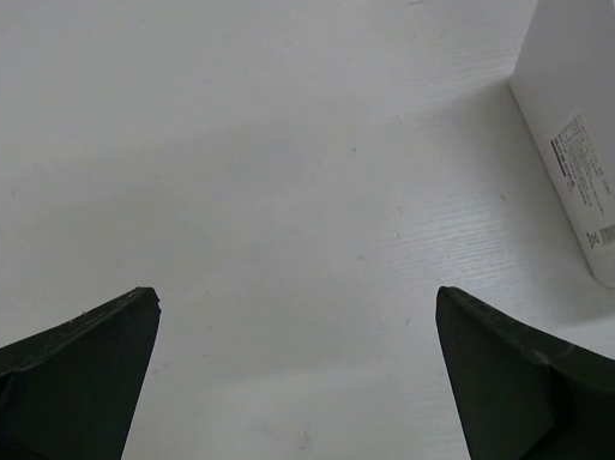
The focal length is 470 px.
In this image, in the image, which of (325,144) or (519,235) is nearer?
(519,235)

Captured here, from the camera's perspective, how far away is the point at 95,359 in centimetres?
10.9

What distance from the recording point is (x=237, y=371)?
267mm

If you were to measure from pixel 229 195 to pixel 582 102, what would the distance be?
19.8cm

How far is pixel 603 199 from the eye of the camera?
0.718 ft

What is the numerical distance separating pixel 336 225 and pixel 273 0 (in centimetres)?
17.4

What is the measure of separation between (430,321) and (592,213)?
0.099 meters

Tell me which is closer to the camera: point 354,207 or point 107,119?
point 354,207

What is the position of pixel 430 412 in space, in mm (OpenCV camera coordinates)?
(66, 98, 246)

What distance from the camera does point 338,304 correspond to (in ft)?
0.884

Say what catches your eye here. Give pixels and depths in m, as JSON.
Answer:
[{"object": "containers", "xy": [584, 144], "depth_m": 0.222}]

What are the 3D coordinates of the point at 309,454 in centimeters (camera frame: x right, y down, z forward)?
(0.1, 12.2, 24.9)

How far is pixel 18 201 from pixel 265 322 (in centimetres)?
19.5

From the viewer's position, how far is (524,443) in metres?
0.087

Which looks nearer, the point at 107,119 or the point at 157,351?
the point at 157,351

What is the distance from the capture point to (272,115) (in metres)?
0.311

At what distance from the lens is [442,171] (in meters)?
0.283

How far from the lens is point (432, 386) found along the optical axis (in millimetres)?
249
